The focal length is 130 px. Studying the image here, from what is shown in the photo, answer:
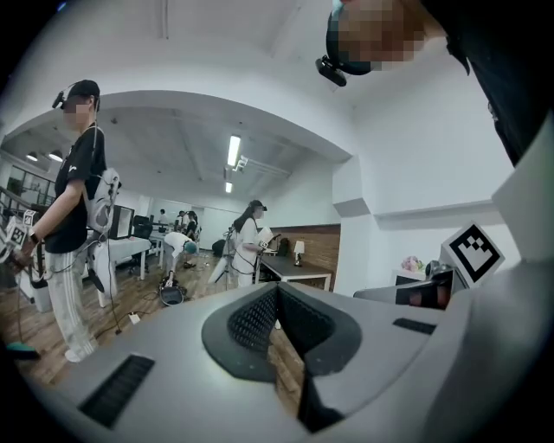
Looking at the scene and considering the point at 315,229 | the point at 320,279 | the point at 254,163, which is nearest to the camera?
the point at 320,279

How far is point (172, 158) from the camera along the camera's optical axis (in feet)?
12.06

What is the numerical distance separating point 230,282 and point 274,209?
2.33 meters

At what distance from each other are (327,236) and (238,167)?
2769 mm

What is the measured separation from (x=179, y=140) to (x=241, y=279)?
3.92 metres

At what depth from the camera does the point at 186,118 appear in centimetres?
188.4

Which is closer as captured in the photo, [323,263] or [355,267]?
[355,267]

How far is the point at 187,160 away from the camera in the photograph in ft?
12.64

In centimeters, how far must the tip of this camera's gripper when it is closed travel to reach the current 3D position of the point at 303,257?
246.3

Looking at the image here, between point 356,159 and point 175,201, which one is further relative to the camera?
point 175,201

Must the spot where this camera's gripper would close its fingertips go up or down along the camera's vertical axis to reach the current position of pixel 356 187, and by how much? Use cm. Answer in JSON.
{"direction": "up", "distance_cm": 38.4}

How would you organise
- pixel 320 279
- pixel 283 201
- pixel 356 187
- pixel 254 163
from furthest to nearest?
pixel 283 201, pixel 254 163, pixel 320 279, pixel 356 187

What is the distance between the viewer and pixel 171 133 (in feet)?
8.24

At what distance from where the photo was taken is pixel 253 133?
7.979ft

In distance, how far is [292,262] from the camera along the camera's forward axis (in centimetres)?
219.0

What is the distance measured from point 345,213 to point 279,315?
1.57 meters

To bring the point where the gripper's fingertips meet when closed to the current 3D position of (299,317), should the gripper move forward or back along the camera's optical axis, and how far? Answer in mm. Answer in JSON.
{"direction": "back", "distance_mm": 36}

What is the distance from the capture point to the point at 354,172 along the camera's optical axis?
123.7 cm

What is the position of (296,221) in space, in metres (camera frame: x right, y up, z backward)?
(0.441, -0.052, -2.643)

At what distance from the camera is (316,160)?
90.86 inches

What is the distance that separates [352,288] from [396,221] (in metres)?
0.82

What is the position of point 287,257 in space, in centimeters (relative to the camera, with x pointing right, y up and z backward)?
(27.1, -80.4, -267.7)

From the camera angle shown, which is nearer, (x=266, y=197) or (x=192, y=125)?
(x=192, y=125)

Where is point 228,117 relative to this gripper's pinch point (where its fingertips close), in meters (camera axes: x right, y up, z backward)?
(-0.433, 0.984, -0.860)

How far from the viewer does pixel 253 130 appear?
2.39 m

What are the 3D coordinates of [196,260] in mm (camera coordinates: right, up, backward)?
(-2730, -1428, -4067)

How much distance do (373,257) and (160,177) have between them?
685.9cm
